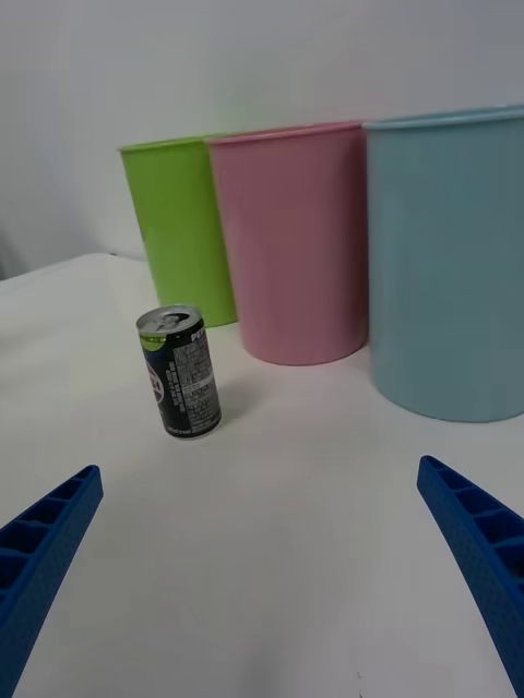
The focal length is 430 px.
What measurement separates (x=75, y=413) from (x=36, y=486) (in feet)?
0.316

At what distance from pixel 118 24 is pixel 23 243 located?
798 millimetres

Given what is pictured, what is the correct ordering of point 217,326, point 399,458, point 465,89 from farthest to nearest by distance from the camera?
1. point 217,326
2. point 465,89
3. point 399,458

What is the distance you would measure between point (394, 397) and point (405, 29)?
0.339 meters

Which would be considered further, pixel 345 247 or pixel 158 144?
pixel 158 144

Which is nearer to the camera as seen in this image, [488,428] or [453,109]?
[488,428]

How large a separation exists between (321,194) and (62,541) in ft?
1.098

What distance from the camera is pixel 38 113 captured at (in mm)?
883

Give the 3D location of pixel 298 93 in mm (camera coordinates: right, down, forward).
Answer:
(47, -298, 488)

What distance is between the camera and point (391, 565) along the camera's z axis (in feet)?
0.807

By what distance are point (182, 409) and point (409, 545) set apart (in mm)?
192

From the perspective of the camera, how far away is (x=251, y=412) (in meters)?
0.390

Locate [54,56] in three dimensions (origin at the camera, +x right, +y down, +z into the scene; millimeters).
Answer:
(-368, -537, 767)

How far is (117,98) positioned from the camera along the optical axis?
0.705 metres

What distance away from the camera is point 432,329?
1.054 ft

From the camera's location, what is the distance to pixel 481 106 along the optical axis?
1.239 ft

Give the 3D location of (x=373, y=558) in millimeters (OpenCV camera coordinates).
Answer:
(68, 122, 251)

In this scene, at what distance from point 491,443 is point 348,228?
8.51 inches

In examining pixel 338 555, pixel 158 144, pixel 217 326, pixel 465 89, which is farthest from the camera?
pixel 217 326

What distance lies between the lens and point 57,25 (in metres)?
0.725

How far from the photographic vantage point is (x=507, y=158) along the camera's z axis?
0.247 m

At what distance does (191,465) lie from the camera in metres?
0.339

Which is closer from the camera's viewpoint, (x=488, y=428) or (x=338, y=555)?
(x=338, y=555)
